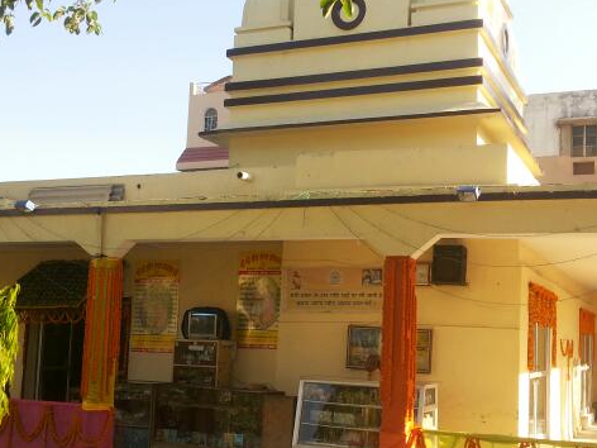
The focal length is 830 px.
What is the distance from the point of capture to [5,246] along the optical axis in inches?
618

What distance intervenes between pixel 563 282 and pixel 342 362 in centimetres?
577

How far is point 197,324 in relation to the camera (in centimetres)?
1404

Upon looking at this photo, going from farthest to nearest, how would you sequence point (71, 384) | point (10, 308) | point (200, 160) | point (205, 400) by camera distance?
1. point (200, 160)
2. point (71, 384)
3. point (205, 400)
4. point (10, 308)

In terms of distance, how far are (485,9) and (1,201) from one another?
8.82 m

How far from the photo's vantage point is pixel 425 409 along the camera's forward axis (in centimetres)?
1178

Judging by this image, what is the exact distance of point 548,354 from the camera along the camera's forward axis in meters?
14.8

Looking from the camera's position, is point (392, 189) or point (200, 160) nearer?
point (392, 189)

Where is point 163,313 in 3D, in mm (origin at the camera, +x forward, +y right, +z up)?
(14716, -2383, -1579)

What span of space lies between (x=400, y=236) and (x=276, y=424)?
163 inches

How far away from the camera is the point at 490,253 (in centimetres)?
1238

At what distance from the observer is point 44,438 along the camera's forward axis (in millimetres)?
11569

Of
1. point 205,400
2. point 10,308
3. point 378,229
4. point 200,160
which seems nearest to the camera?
point 10,308

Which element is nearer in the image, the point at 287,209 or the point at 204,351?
the point at 287,209

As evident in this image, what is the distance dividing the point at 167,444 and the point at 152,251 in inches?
137

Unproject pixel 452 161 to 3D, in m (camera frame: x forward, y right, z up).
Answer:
(11.77, 2.17, 0.88)

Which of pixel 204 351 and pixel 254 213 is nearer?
pixel 254 213

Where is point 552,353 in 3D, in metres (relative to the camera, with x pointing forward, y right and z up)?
(15.20, 4.64, -2.37)

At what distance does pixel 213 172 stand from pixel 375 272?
10.5 feet

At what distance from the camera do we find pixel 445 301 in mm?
12482

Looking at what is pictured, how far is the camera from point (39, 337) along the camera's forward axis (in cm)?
1600

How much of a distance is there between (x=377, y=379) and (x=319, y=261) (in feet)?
6.88

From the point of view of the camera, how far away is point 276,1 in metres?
15.8
